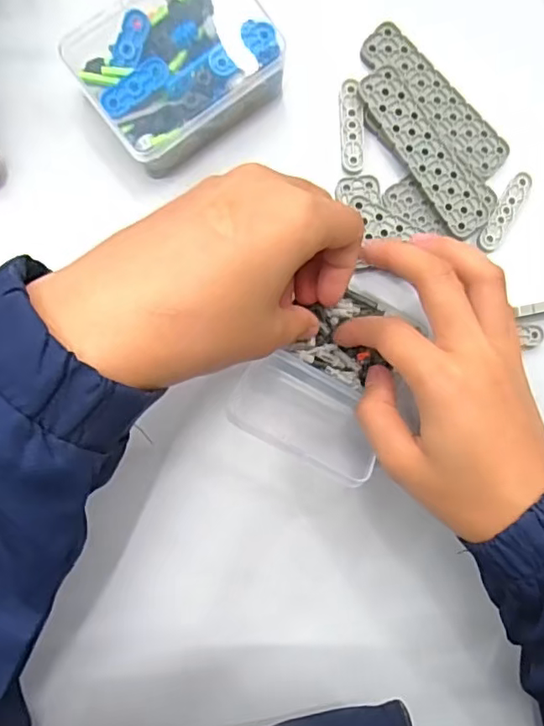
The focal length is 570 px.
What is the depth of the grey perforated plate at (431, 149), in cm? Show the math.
Opposite edges: (372, 71), (482, 226)
Actual size ≈ 10.5 cm
Apparent size = √((482 − 372)² + (226 − 71)²) = 190 px
Depth = focal length × actual size ÷ apparent size = 570 × 10.5 ÷ 190 = 31.5 cm
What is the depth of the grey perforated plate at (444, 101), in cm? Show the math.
Opposite edges: (370, 34), (498, 169)
Actual size ≈ 10.3 cm
Apparent size = √((498 − 370)² + (169 − 34)²) = 186 px
Depth = focal length × actual size ÷ apparent size = 570 × 10.3 ÷ 186 = 31.6 cm
